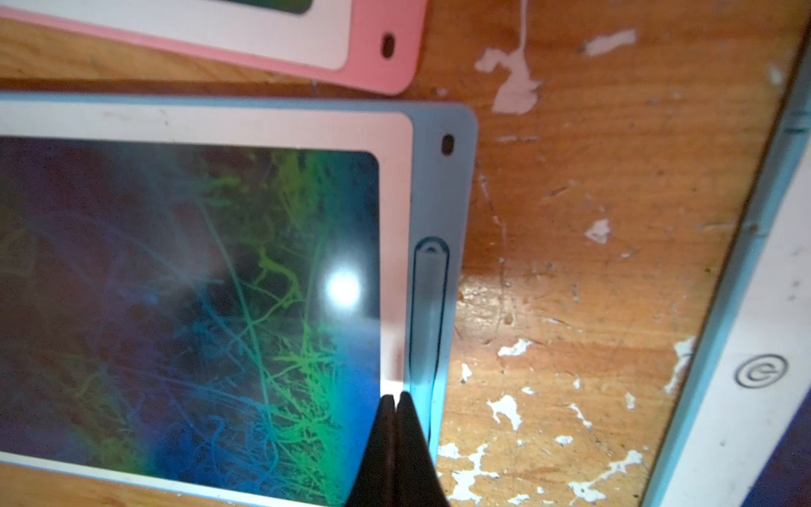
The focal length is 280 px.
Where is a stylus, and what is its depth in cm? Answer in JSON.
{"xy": [427, 307], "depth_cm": 9.1}
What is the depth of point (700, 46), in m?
0.062
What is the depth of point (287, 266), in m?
0.090
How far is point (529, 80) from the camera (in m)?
0.069
